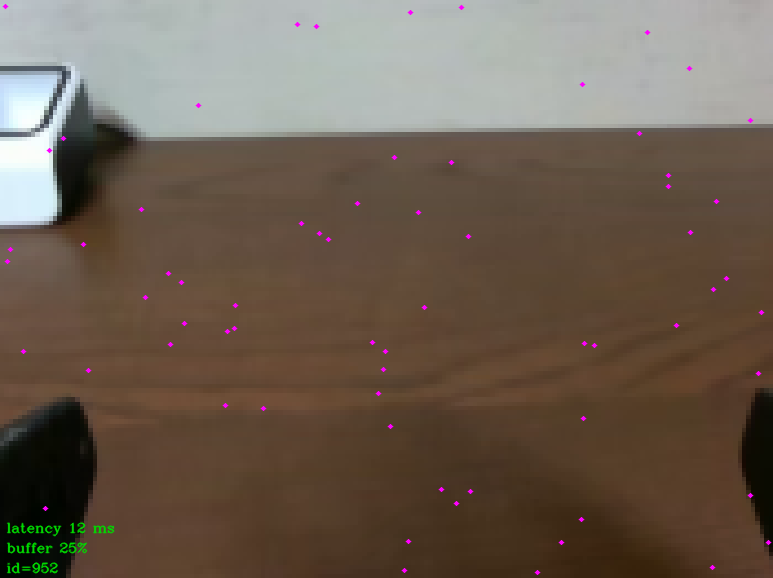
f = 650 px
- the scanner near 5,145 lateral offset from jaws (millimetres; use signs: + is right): -275
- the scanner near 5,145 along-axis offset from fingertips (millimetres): 342
